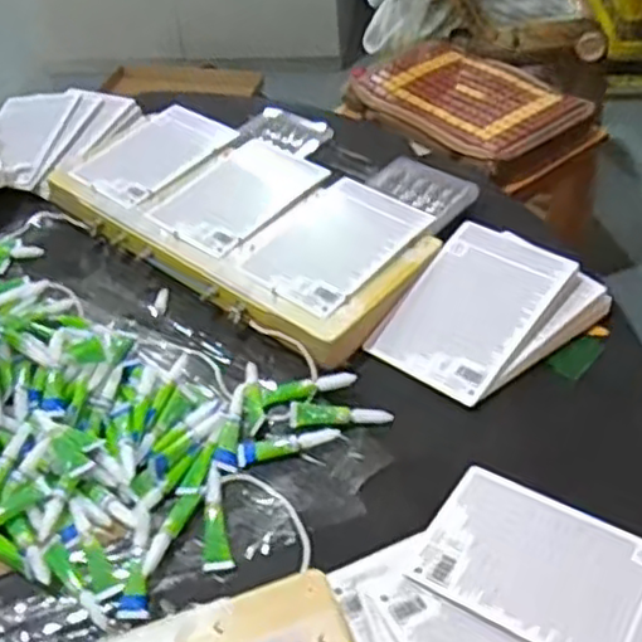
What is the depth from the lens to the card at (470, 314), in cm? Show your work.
Edges: (528, 241), (417, 380)
Real span parallel to the image plane ≈ 15.8 cm
Span in the image = √((528 - 417)² + (380 - 241)²) = 178 px
Focal length ≈ 820 px
Depth = focal length · real span / span in the image = 820 · 15.8 / 178 = 72.8 cm
